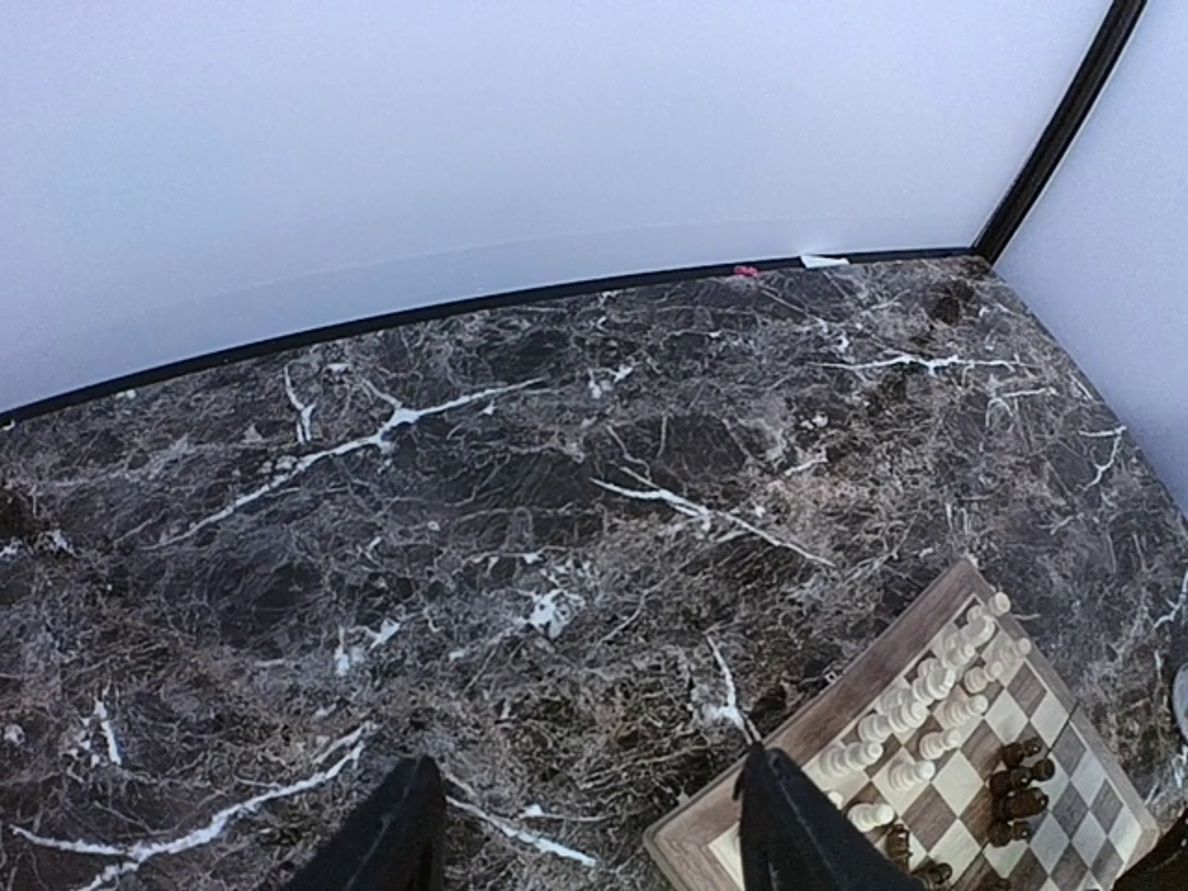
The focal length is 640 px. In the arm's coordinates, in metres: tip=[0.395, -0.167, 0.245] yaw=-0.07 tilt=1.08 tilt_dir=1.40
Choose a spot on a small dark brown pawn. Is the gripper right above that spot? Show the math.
Small dark brown pawn: pixel (1016, 752)
Where the gripper would land: (510, 840)
Offset right in the picture ≈ 0.300 m
Offset up in the picture ≈ 0.016 m
Picture right, in the arm's axes = (cos(yaw), sin(yaw)) = (cos(-0.07), sin(-0.07)) = (0.998, -0.070)
Picture up, in the arm's axes = (-sin(yaw), cos(yaw)) = (0.070, 0.998)
Move = offset right × picture right + offset up × picture up = 0.300 × (0.998, -0.070) + 0.016 × (0.070, 0.998) = (0.301, -0.005) m
Goal = tip + move = (0.395, -0.167) + (0.301, -0.005) = (0.696, -0.172) m
Distance to move = √(0.301² + (-0.005)²) = 0.301 m
Lined up (within 0.02 m)? 0.301 ≥ 0.02, so no
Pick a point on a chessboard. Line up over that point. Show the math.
Chessboard: pixel (1086, 797)
Where the gripper would land: (510, 840)
Offset right in the picture ≈ 0.373 m
Offset up in the picture ≈ -0.028 m, after correcting for the viewing angle (in raw pixels, the point is above the landing spot)
Picture right, in the arm's axes = (cos(yaw), sin(yaw)) = (cos(-0.07), sin(-0.07)) = (0.998, -0.070)
Picture up, in the arm's axes = (-sin(yaw), cos(yaw)) = (0.070, 0.998)
Move = offset right × picture right + offset up × picture up = 0.373 × (0.998, -0.070) + (-0.028) × (0.070, 0.998) = (0.370, -0.054) m
Goal = tip + move = (0.395, -0.167) + (0.370, -0.054) = (0.765, -0.221) m
Distance to move = √(0.370² + (-0.054)²) = 0.374 m
Lined up before the move (within 0.02 m)? 0.374 ≥ 0.02, so no
